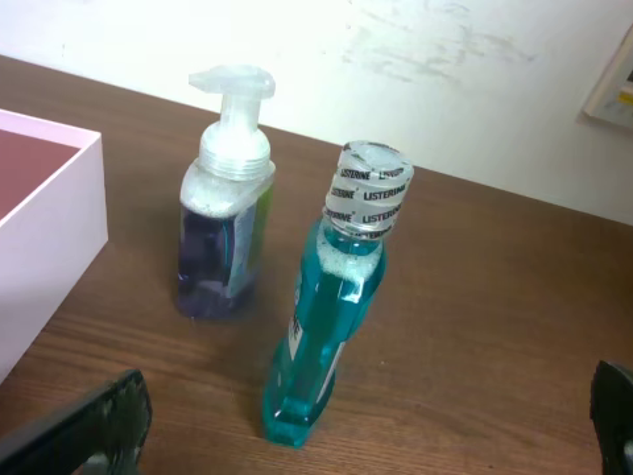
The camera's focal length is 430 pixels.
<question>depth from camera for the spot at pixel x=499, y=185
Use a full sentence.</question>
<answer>The spot at pixel x=499, y=185 lies at roughly 62.9 cm from the camera.</answer>
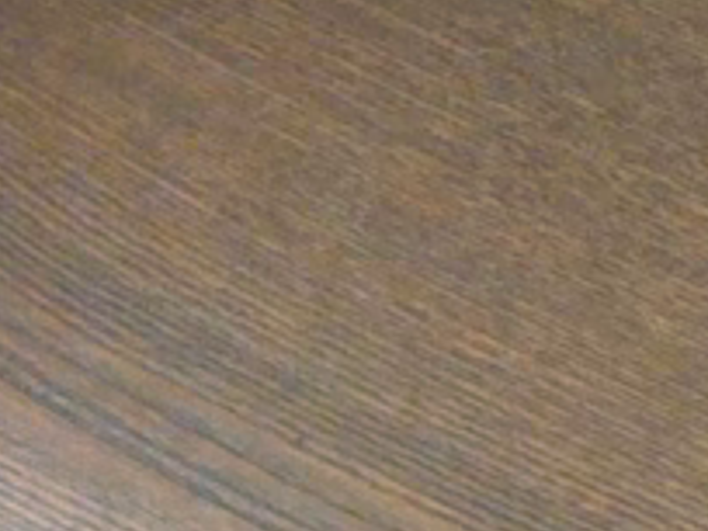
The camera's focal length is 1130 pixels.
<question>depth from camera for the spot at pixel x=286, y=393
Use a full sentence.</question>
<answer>The spot at pixel x=286, y=393 lies at roughly 26.8 cm from the camera.</answer>
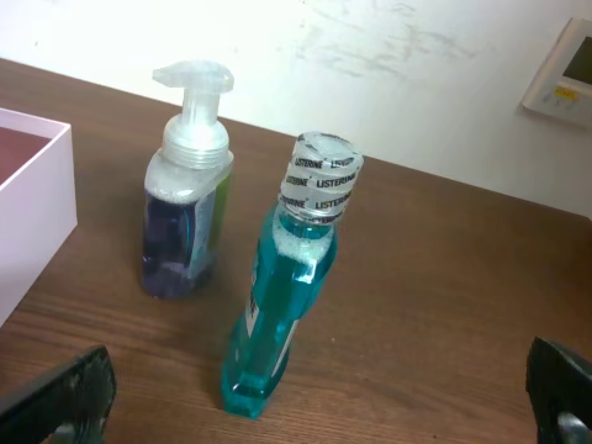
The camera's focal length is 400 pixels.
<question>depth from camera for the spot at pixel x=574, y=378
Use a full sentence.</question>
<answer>The spot at pixel x=574, y=378 lies at roughly 7.5 cm from the camera.</answer>
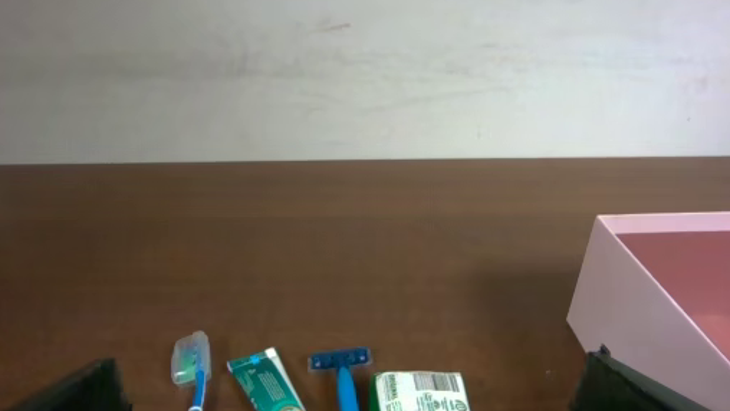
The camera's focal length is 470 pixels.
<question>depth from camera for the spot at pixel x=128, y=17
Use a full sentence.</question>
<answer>The spot at pixel x=128, y=17 lies at roughly 53.3 cm from the camera.</answer>
